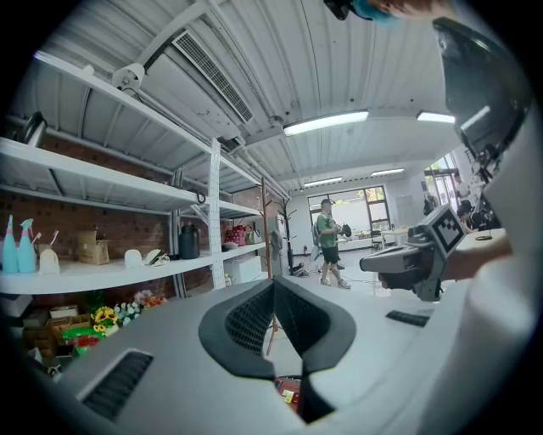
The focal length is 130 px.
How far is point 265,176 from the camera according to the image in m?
2.988

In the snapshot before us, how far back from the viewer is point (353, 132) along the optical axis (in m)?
2.063

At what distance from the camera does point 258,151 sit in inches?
100.16

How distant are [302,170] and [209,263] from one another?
3.565 meters

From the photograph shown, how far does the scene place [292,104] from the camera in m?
1.470

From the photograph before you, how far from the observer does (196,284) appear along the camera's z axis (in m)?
1.250

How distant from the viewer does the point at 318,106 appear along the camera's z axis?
1.499 metres

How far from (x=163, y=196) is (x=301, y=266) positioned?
3153 millimetres

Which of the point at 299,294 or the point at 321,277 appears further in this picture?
the point at 321,277

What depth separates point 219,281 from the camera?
0.830 m

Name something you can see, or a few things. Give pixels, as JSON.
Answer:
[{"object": "red vacuum cleaner", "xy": [290, 392]}]

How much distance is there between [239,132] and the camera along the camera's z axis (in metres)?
1.573

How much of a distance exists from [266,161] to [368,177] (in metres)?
4.614

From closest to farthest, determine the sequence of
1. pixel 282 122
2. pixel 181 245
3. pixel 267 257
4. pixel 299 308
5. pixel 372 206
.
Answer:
pixel 299 308
pixel 181 245
pixel 267 257
pixel 282 122
pixel 372 206

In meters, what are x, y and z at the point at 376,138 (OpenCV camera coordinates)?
(2.266, -1.792, 2.125)

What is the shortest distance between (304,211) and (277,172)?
2323 mm

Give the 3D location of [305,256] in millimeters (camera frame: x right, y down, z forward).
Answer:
(1288, 1556, 5063)

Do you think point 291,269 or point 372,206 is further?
point 372,206
